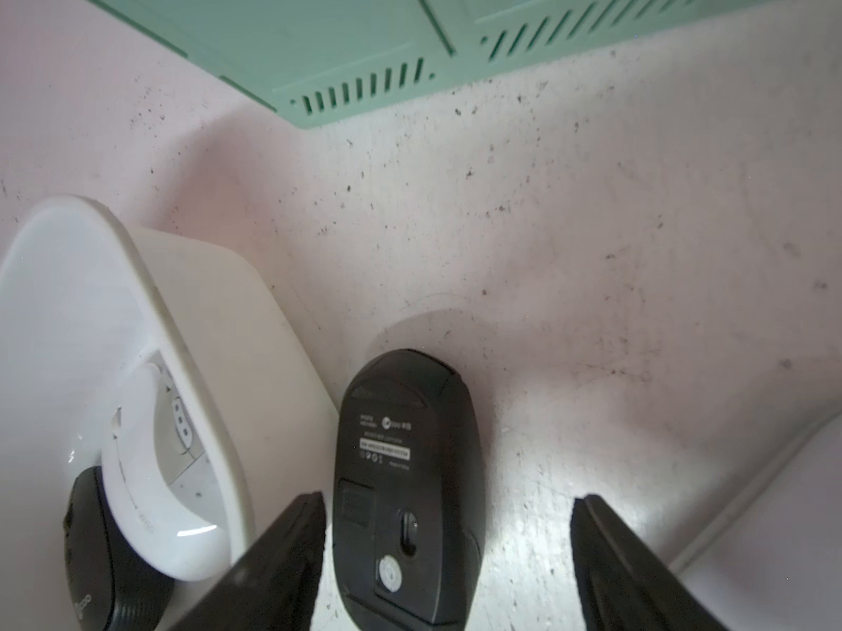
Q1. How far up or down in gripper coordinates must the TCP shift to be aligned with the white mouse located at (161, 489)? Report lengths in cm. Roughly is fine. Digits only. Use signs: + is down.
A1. 5

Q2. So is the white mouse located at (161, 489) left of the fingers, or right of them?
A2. left

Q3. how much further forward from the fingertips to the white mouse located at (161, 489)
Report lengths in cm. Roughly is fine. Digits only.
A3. 5

